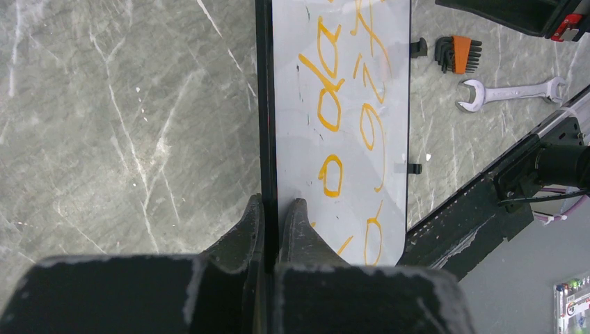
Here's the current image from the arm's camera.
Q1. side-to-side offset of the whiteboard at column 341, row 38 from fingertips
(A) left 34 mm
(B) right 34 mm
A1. (B)

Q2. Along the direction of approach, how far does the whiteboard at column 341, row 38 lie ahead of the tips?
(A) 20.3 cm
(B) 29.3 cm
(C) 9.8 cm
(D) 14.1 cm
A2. (C)

